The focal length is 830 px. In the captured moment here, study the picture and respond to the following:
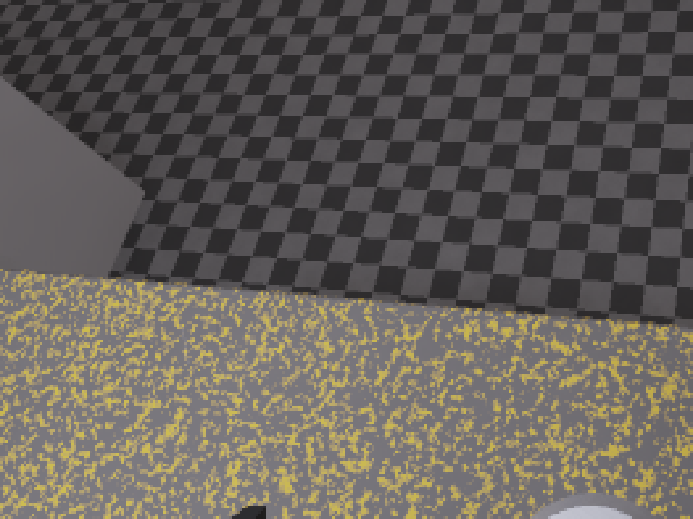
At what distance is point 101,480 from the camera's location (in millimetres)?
454

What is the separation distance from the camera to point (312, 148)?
1752 mm

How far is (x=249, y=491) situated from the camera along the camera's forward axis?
41.7cm

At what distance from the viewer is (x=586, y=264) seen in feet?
4.539

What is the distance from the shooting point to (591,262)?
1.381 meters

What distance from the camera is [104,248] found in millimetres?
1795

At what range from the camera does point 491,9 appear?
5.659ft

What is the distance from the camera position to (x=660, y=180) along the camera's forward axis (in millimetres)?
1390

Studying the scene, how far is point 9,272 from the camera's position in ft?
1.790

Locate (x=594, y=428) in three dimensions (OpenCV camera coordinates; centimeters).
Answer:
(10.9, 7.5, 35.7)
